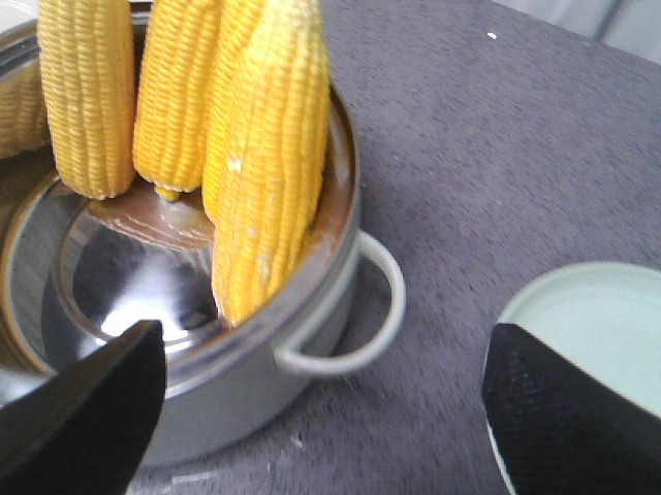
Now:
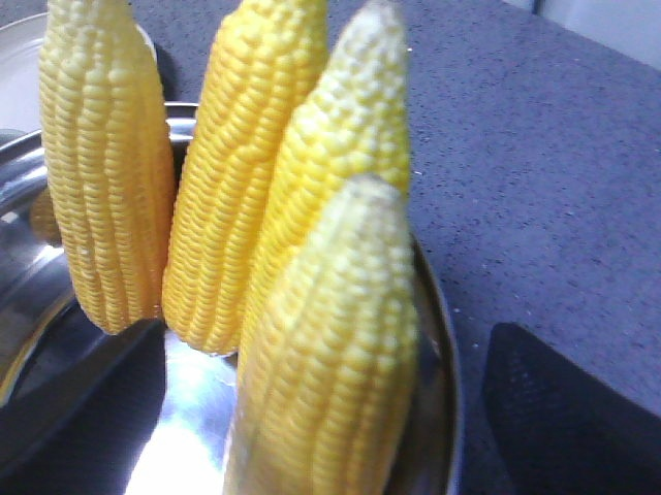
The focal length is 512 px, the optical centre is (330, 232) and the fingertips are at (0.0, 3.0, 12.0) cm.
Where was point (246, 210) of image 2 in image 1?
[201, 50]
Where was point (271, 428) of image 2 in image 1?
[256, 130]
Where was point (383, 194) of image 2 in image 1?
out of view
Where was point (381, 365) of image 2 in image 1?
[312, 70]
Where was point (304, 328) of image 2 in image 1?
[270, 54]
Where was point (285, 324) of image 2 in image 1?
[258, 59]
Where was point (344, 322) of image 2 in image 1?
[292, 43]
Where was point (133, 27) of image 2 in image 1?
out of view
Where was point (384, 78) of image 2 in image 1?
out of view
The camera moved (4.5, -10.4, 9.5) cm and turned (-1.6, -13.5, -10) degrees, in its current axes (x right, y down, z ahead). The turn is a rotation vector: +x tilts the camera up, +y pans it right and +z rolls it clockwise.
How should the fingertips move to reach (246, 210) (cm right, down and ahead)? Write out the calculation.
In image 1: (201, 50)
Lens distortion: small
Corrected for the turn = (201, 50) rotated by (1.6, 13.5, 10) degrees = (357, 29)
Parallax in y = 29 - 210 = -181 px
Pixels from centre = 29 - 232 = -203 px
Depth = (focal length · move down - pixels from centre · move ahead) / parallax = (512 · (-10.4) - (-203) · 9.5) / (-181) = (-5324.8 - (-1928.5)) / (-181) = -3396.3 / (-181) = 18.8 cm
Right of the camera = (x - centre x) · depth / focal length = (246 - 330) · 18.8 / 512 = -3.1 cm
Down from the camera = (y - centre y) · depth / focal length = (210 - 232) · 18.8 / 512 = -0.8 cm
Offset = (right, down, depth) - fingertips = (-3.1, -0.8, 18.8) - (0.0, 3.0, 12.0) = (-3.1, -3.8, 6.8) cm
If I closed now, would that point be between the fingertips? no
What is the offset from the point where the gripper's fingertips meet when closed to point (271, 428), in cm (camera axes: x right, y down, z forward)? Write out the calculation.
In image 1: (256, 130)
Lens distortion: small
Corrected for the turn = (256, 130) rotated by (1.6, 13.5, 10) degrees = (397, 114)
Parallax in y = 114 - 428 = -314 px
Pixels from centre = 114 - 232 = -118 px
Depth = (focal length · move down - pixels from centre · move ahead) / parallax = (512 · (-10.4) - (-118) · 9.5) / (-314) = (-5324.8 - (-1121)) / (-314) = -4203.8 / (-314) = 13.4 cm
Right of the camera = (x - centre x) · depth / focal length = (271 - 330) · 13.4 / 512 = -1.5 cm
Down from the camera = (y - centre y) · depth / focal length = (428 - 232) · 13.4 / 512 = 5.1 cm
Offset = (right, down, depth) - fingertips = (-1.5, 5.1, 13.4) - (0.0, 3.0, 12.0) = (-1.5, 2.1, 1.4) cm
If I closed now, would that point be between the fingertips? no
